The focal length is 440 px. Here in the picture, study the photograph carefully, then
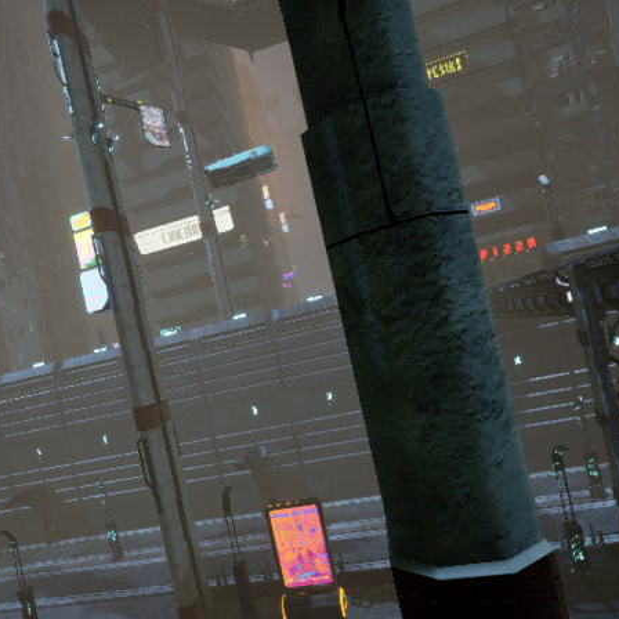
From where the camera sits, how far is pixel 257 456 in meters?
30.4

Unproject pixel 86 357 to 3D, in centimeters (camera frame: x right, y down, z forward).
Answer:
(-1788, 388, 3366)

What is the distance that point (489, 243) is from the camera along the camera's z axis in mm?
41151

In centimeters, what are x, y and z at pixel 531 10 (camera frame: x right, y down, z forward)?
(1900, -2574, 4255)

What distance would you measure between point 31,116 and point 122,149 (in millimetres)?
23560

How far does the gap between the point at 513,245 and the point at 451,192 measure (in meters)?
42.9

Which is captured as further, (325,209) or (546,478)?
(546,478)

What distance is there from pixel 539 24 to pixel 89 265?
4354cm

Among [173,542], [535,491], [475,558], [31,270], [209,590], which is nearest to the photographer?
[475,558]

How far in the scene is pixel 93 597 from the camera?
22.5m

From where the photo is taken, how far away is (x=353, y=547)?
23.2 m

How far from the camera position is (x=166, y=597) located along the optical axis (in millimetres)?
21274

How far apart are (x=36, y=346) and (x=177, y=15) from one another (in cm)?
3717

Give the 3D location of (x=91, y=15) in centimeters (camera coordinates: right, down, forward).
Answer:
(-1800, -2394, 3680)

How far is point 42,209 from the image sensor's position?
55787mm

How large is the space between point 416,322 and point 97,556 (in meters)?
34.5

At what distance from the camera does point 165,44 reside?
3574cm

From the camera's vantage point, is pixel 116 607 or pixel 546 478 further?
pixel 546 478

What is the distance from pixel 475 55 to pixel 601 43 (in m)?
11.2

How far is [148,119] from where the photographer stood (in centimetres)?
4665

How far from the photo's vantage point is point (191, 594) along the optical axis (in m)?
18.3

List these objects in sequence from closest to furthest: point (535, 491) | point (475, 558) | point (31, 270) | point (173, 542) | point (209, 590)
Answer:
point (475, 558), point (173, 542), point (209, 590), point (535, 491), point (31, 270)

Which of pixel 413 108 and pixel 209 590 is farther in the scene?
pixel 209 590
